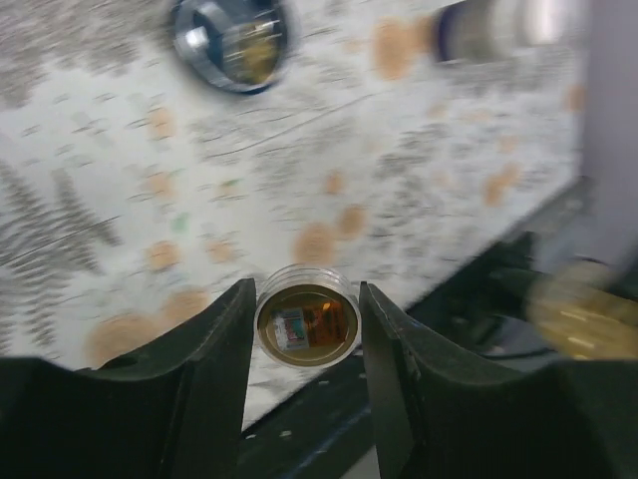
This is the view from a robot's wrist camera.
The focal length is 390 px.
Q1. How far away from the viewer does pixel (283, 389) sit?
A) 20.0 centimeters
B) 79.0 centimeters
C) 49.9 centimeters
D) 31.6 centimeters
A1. D)

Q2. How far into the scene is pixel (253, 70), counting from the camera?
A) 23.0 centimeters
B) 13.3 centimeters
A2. A)

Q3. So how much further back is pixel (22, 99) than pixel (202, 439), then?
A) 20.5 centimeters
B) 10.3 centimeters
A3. B)

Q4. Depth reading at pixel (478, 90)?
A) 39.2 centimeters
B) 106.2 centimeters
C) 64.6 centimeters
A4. A)

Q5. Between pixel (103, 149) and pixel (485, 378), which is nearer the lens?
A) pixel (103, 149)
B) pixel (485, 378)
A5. B)

